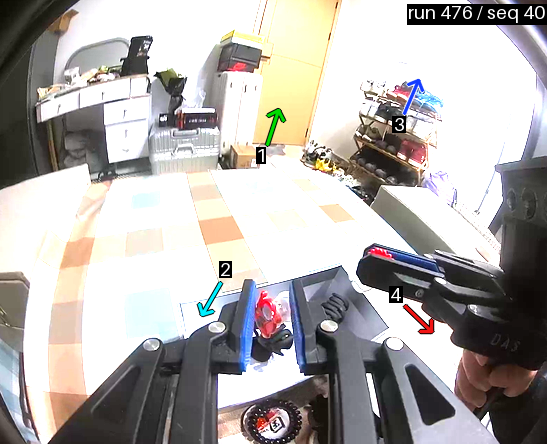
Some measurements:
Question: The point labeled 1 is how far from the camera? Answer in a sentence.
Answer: That's 2098 mm.

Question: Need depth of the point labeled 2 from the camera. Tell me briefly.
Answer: 183 mm, roughly.

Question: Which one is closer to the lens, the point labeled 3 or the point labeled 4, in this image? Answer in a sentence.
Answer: That would be the point labeled 4.

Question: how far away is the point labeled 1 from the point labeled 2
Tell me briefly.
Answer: Estimated: 2311 mm.

